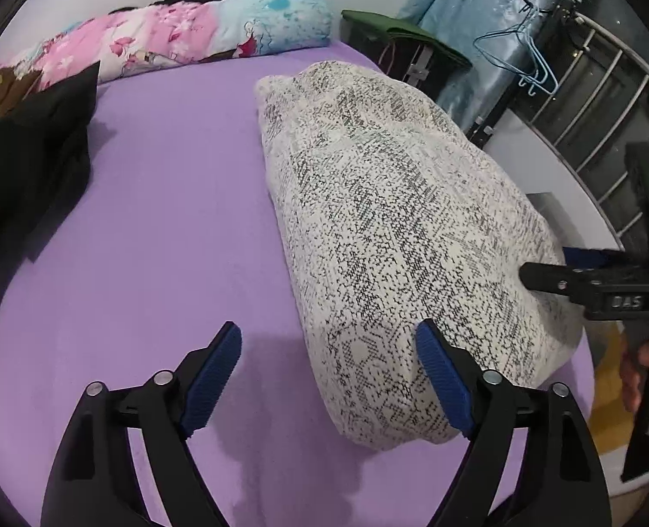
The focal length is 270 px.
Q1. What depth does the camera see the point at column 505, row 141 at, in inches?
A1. Approx. 29.0 inches.

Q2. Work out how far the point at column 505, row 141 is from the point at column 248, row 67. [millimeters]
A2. Approx. 887 millimeters.

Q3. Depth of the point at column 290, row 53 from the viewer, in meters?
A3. Approx. 0.571 meters.

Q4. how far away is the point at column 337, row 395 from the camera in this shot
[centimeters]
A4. Approx. 14.4 centimeters.

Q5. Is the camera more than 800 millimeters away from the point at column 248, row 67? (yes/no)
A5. No.

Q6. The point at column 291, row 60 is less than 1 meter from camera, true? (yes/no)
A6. Yes.

